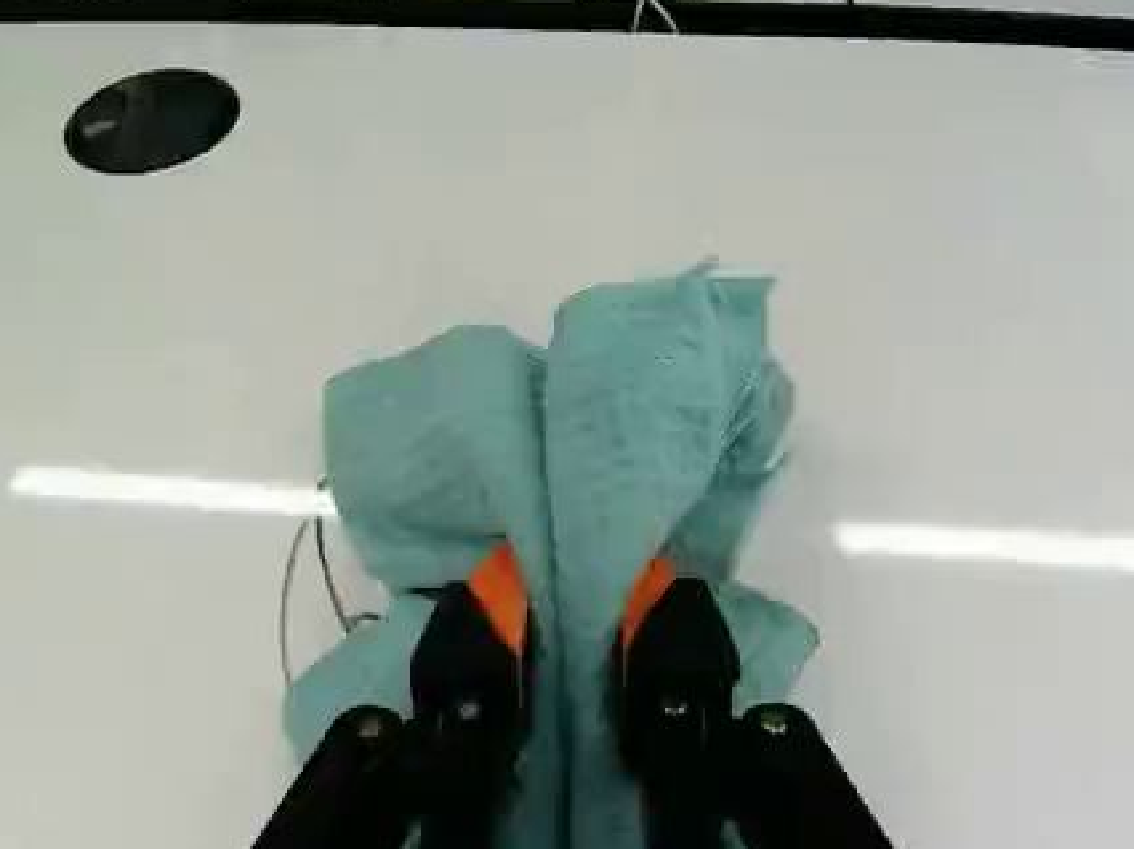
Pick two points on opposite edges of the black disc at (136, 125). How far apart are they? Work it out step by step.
Physical size ≈ 8.9 cm
Edge pixels: (64, 146), (238, 96)
Size in the image = √((238 - 64)² + (146 - 96)²) = 181 px
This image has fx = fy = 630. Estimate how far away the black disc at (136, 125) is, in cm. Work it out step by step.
Depth = focal length × physical size / size in the image = 630 × 8.9 / 181 = 31.0 cm
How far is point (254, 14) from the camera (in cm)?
38.9
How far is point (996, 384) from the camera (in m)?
0.253
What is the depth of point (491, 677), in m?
0.122
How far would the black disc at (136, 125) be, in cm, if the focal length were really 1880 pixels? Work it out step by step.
Depth = focal length × physical size / size in the image = 1880 × 8.9 / 181 = 92.4 cm
